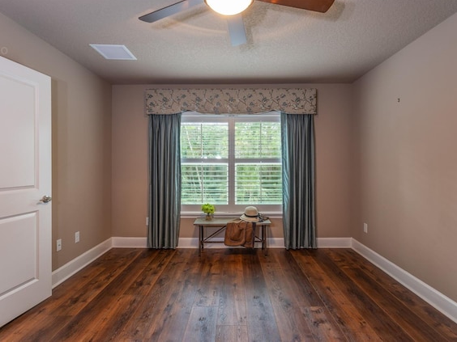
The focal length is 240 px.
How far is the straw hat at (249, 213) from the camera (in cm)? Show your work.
Edges: (240, 217), (259, 217)
Physical size ≈ 27.9 cm
Apparent size = 259 − 240 = 19 px
Depth = focal length × physical size / apparent size = 240 × 27.9 / 19 = 352.4 cm
